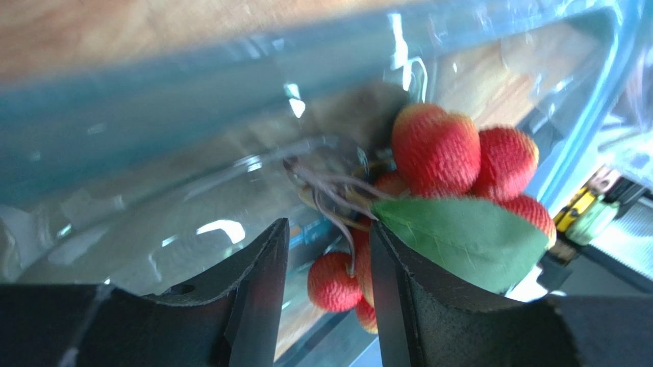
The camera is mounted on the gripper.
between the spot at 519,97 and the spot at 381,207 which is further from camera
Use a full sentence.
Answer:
Between the spot at 519,97 and the spot at 381,207, the more distant from the lens is the spot at 519,97.
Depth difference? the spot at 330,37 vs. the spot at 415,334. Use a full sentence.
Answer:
With the spot at 415,334 set to zero depth, the spot at 330,37 sits at 6.8 centimeters.
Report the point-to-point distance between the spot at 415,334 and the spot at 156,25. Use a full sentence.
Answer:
Going straight from the spot at 415,334 to the spot at 156,25 covers 10.8 centimeters.
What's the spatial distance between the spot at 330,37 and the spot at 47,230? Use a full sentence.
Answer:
Between the spot at 330,37 and the spot at 47,230, the distance is 12.4 centimeters.
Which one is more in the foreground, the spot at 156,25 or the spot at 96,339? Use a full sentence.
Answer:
Of the spot at 96,339 and the spot at 156,25, the one nearer the lens is the spot at 96,339.
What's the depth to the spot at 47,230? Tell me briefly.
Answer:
The spot at 47,230 is at a depth of 10.8 centimeters.
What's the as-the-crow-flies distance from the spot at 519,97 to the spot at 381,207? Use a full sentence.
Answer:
The distance separating the spot at 519,97 and the spot at 381,207 is roughly 23.8 centimeters.
